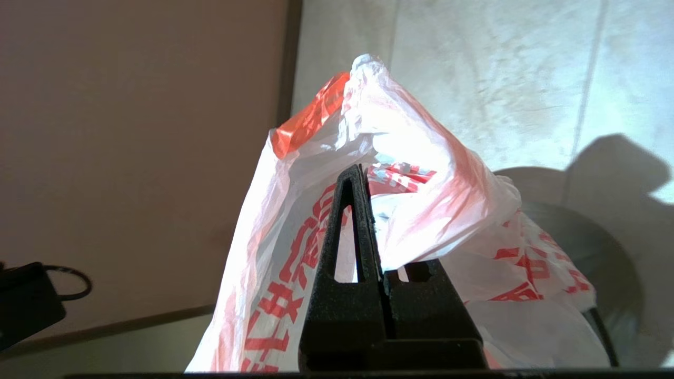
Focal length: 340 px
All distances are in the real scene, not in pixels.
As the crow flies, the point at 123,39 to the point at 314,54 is 37.6 cm.
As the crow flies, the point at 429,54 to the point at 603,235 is 35.3 cm.
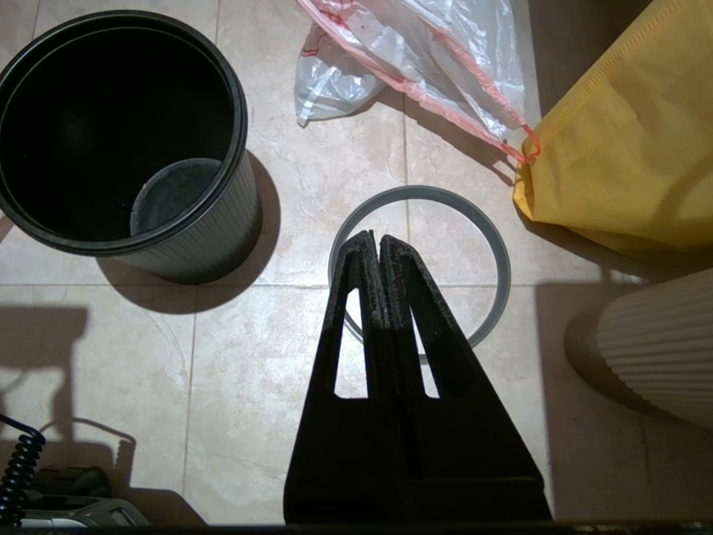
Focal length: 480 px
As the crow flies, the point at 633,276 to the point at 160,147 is 69.0 cm.
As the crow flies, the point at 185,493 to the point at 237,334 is 21.1 cm.
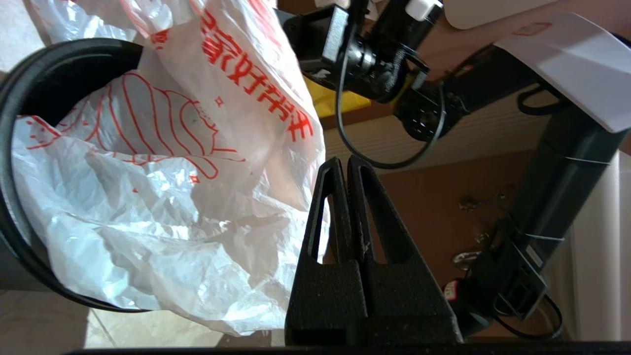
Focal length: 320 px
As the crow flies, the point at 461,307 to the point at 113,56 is 51.5 cm.
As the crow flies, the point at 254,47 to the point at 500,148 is 61.0 cm.
